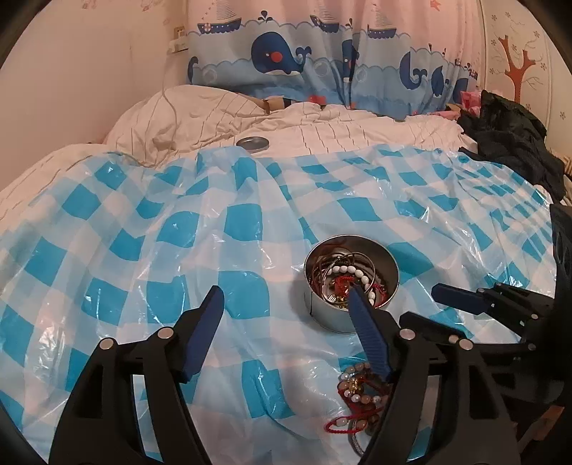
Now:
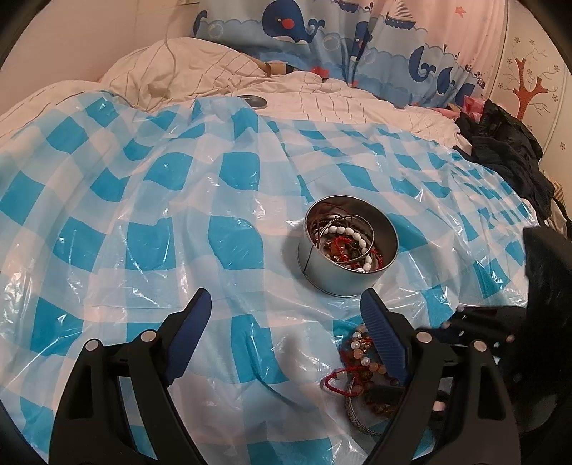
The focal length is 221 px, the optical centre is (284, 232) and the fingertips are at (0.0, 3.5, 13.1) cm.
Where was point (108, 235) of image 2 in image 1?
[130, 292]
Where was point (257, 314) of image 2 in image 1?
[265, 358]
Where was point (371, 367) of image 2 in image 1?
[375, 400]
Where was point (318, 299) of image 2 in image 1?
[325, 339]
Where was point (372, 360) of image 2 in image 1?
[376, 392]
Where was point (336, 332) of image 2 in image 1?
[342, 368]
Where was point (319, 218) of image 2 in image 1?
[321, 261]
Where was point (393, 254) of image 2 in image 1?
[395, 286]
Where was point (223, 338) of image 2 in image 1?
[235, 381]
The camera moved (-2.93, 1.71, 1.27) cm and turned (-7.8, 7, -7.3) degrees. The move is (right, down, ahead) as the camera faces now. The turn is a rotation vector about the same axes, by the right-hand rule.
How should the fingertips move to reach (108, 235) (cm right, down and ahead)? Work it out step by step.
Match in image 1: (130, 292)
Lens distortion: too large to triangulate
Estimated depth: about 17.8 cm
Right of the camera: about -18.6 cm
Down from the camera: about 0.3 cm
From the fingertips = (right, down, depth) - fingertips = (-18.6, 0.3, 17.8) - (0.0, 3.5, 13.1) = (-18.6, -3.2, 4.7) cm
Between the fingers? no
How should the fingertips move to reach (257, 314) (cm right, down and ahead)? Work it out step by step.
Match in image 1: (265, 358)
Lens distortion: too large to triangulate
Estimated depth: about 17.7 cm
Right of the camera: about -2.2 cm
Down from the camera: about 6.9 cm
From the fingertips = (right, down, depth) - fingertips = (-2.2, 6.9, 17.7) - (0.0, 3.5, 13.1) = (-2.2, 3.4, 4.6) cm
Between the fingers? no
